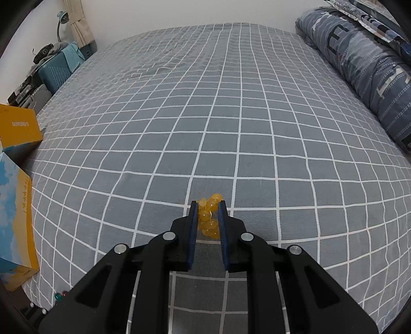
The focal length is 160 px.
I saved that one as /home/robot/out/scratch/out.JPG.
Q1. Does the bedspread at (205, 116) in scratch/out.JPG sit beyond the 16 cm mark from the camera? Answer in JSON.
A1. {"answer": true}

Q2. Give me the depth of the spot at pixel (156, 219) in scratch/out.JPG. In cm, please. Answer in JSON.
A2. {"answer_cm": 15.6}

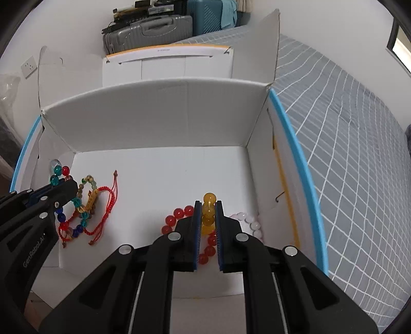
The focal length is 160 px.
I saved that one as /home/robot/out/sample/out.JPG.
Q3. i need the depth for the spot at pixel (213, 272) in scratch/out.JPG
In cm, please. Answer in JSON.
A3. {"answer_cm": 12.5}

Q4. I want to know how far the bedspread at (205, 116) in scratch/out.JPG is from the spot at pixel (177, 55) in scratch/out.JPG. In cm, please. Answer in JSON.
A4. {"answer_cm": 41.4}

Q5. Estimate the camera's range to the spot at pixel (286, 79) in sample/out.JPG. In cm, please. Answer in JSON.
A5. {"answer_cm": 44.8}

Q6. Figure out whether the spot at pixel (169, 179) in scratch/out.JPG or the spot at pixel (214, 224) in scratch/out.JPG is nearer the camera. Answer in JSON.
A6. {"answer": "spot at pixel (214, 224) in scratch/out.JPG"}

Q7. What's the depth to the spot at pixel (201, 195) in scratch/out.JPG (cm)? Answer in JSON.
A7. {"answer_cm": 16.9}

